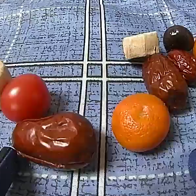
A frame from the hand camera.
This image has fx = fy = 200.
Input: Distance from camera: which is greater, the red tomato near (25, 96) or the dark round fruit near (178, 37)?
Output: the dark round fruit
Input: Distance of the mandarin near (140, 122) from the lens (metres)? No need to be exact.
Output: 0.10 metres
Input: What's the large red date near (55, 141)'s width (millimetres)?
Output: 26 millimetres
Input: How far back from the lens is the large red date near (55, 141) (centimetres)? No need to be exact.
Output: 9 centimetres
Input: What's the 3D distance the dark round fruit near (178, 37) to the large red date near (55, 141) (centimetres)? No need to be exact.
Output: 12 centimetres
